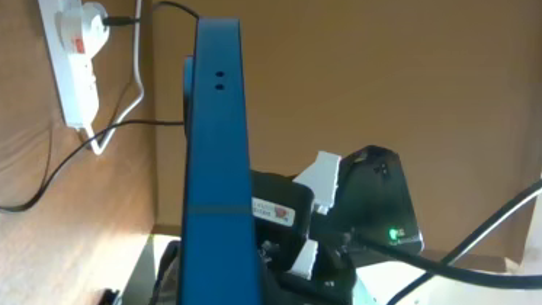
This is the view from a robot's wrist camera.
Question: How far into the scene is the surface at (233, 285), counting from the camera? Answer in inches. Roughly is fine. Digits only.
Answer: 3

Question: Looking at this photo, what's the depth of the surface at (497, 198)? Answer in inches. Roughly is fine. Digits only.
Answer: 41

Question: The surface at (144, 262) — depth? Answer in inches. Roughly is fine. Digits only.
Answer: 40

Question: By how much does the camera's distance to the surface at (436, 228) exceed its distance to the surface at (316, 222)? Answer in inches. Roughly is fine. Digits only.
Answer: 33

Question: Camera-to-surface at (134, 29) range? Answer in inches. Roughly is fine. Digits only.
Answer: 32

